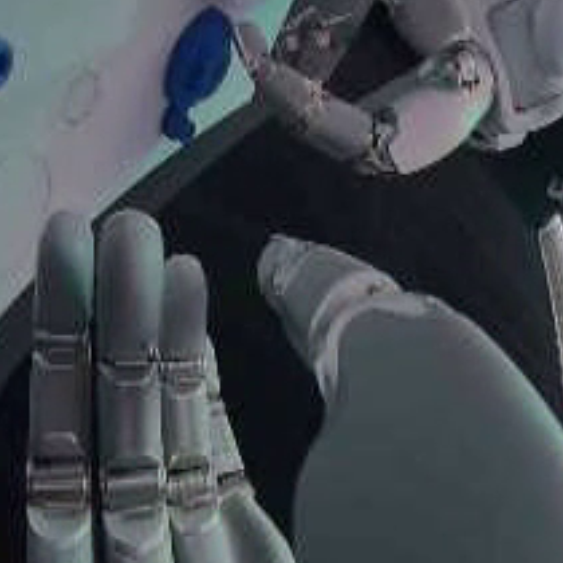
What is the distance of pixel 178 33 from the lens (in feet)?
0.684

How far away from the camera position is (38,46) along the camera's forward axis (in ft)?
0.397

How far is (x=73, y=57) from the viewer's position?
0.472 feet

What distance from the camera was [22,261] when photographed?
0.612 feet

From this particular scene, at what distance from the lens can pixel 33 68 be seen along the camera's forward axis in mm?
125

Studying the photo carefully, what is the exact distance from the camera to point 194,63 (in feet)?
0.755

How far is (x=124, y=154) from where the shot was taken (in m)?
0.237

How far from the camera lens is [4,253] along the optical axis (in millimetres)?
166

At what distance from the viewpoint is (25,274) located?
19.5cm
